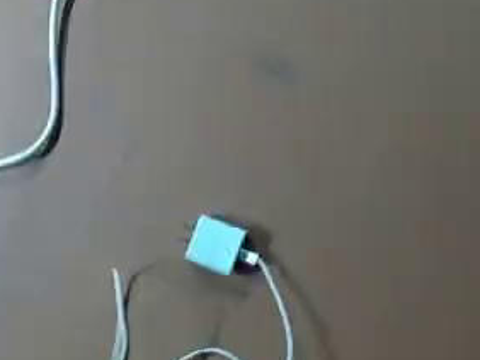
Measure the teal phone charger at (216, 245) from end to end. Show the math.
Physical size ≈ 4.4 cm
Edges: (191, 236), (239, 255)
Apparent size = sqrt((239 - 191)^2 + (255 - 236)^2) = 52 px
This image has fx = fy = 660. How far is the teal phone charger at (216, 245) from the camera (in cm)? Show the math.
Distance from the camera = focal length * physical size / apparent size = 660 * 4.4 / 52 = 55.8 cm
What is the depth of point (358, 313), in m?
0.57
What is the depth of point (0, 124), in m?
0.62
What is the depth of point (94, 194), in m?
0.61
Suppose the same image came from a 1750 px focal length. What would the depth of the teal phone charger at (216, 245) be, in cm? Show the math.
Distance from the camera = focal length * physical size / apparent size = 1750 * 4.4 / 52 = 148.1 cm
